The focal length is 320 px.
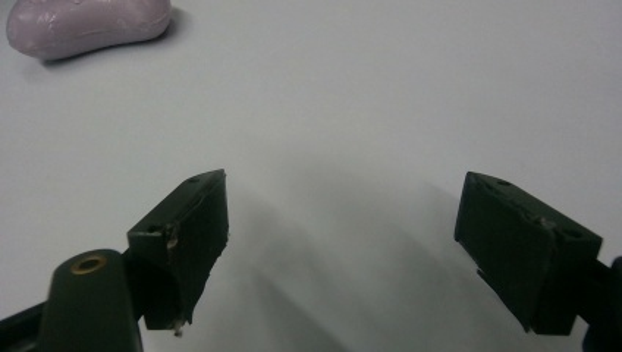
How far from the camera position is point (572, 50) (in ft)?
0.562

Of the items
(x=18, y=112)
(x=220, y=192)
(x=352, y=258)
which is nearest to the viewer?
(x=220, y=192)

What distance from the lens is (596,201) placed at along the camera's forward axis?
123 mm

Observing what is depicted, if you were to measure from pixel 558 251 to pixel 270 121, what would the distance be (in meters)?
0.127

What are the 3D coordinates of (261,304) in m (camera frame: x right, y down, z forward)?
(-0.017, 0.045, 0.113)

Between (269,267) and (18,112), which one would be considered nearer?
(269,267)

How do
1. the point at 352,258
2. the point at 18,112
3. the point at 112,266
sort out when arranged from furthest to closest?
the point at 18,112, the point at 352,258, the point at 112,266

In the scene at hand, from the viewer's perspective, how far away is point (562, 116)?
0.482ft

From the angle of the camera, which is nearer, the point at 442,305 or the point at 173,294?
the point at 173,294

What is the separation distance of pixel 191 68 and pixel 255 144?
0.077 m

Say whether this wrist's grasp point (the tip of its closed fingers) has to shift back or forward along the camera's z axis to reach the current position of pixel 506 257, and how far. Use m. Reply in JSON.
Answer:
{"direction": "back", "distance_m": 0.037}

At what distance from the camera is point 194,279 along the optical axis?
0.074 meters

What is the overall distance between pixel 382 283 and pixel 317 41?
14.7 cm

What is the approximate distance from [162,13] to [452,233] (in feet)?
0.662

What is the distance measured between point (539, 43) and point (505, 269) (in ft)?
0.533

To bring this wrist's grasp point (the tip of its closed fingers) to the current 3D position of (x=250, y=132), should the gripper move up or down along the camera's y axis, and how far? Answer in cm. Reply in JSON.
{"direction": "up", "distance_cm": 3.0}

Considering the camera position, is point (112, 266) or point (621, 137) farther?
point (621, 137)

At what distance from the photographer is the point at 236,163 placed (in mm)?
147

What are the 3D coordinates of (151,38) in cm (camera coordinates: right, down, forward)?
(-10.6, -9.2, 21.2)

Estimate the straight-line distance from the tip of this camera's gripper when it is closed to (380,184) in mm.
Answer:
32

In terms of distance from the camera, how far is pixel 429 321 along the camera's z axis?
106 mm

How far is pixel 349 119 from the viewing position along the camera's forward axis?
15.7 cm

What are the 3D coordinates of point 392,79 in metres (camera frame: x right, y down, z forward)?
(0.044, -0.052, 0.170)

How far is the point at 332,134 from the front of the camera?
6.01 inches

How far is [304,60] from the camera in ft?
0.606

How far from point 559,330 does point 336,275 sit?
0.216 feet

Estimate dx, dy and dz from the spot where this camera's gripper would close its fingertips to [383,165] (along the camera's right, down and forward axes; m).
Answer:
(0.024, -0.013, 0.028)
